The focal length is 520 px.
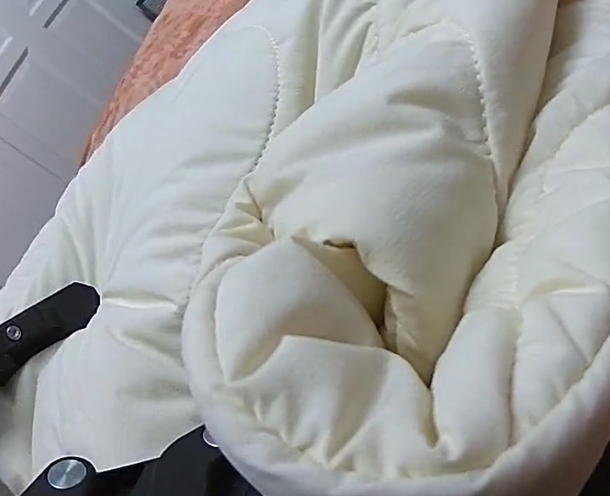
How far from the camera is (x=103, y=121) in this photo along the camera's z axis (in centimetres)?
88.2

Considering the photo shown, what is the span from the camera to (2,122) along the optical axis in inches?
53.57

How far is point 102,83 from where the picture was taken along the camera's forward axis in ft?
5.541

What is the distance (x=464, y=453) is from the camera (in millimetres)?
59

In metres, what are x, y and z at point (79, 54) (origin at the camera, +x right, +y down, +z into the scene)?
(-0.814, -0.647, 1.640)

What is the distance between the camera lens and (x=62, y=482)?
0.246 feet

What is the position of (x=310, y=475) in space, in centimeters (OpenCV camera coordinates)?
(0.0, 2.8, 6.2)

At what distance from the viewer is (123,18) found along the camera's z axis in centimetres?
183.5

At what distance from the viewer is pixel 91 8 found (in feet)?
5.648

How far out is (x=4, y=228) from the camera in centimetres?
129.7

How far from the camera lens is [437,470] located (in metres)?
0.059
